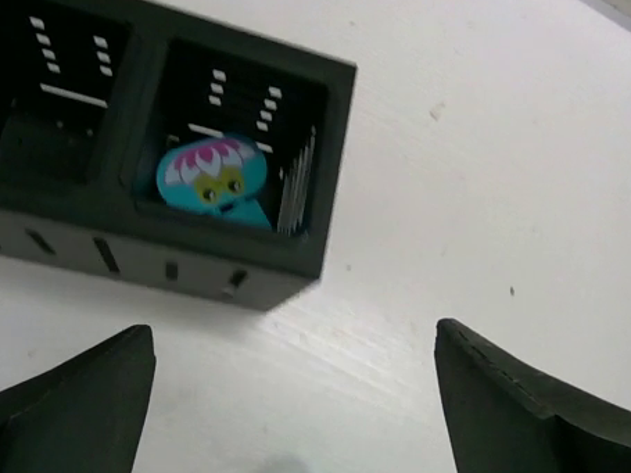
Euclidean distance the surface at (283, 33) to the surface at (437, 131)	13.6 cm
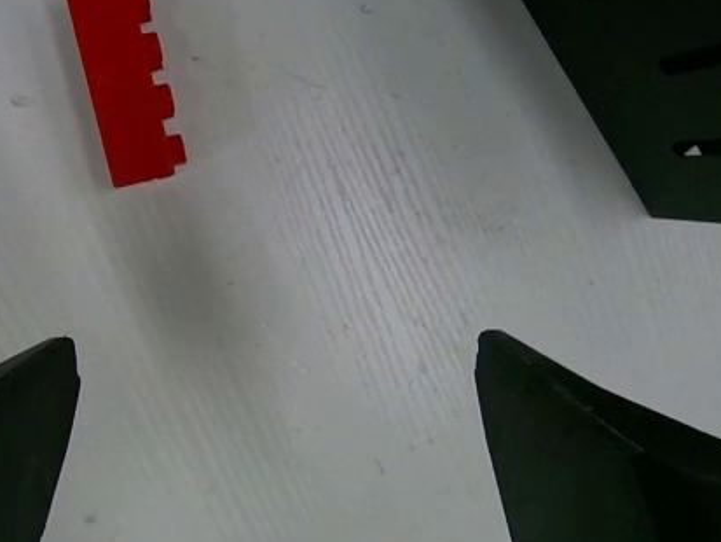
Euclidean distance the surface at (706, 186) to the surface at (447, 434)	13.0 cm
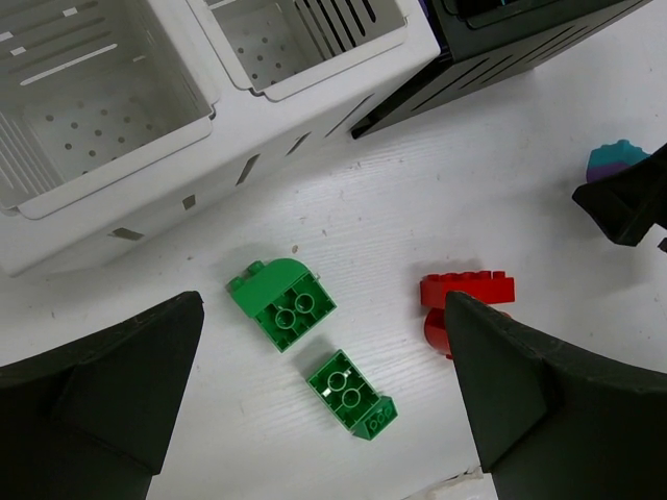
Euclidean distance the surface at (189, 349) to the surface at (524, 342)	10.5 cm
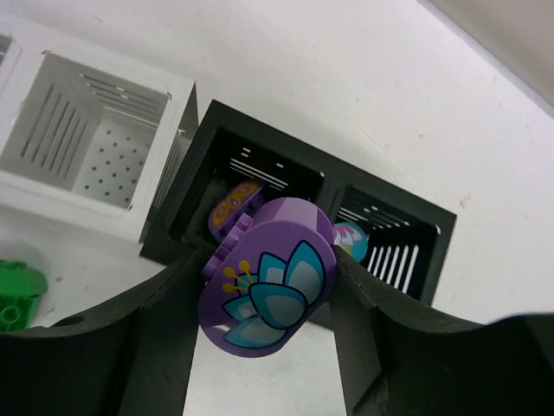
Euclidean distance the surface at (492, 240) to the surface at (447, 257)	6.5 cm
